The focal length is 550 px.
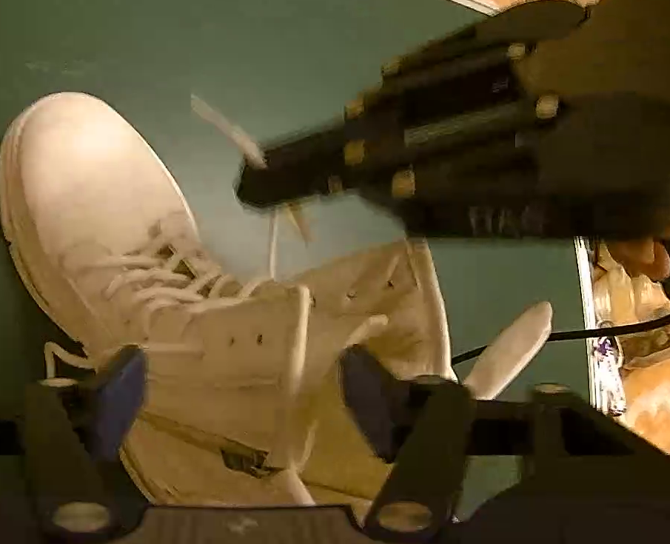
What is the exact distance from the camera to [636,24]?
145mm

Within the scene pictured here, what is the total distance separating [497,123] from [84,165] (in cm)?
23.1

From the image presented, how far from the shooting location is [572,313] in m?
0.614

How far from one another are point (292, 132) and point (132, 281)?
21.8cm

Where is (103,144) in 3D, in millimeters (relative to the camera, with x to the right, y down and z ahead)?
(-134, -73, 294)

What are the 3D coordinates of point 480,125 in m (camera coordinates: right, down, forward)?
(0.044, -0.042, 0.156)

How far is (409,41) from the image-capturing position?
0.528m

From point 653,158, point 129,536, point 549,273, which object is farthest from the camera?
point 549,273

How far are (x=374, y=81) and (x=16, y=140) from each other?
0.324 m

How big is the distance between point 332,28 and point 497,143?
376mm

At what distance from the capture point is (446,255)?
506 mm

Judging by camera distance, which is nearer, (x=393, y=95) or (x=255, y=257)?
(x=393, y=95)

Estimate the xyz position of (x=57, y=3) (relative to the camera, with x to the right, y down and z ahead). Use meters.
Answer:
(-0.201, -0.199, 0.334)

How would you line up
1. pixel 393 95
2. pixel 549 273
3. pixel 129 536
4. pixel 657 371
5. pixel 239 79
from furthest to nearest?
pixel 657 371 → pixel 549 273 → pixel 239 79 → pixel 393 95 → pixel 129 536

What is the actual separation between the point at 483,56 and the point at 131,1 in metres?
0.306

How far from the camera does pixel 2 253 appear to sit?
0.298 meters

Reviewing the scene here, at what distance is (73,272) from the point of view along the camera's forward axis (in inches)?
10.44

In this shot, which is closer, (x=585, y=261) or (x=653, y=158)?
(x=653, y=158)

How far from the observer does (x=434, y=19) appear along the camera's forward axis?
560 millimetres

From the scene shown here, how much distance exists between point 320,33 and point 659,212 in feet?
1.324

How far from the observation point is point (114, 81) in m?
0.353

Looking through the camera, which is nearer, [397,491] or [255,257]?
[397,491]

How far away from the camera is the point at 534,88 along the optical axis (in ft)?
0.535
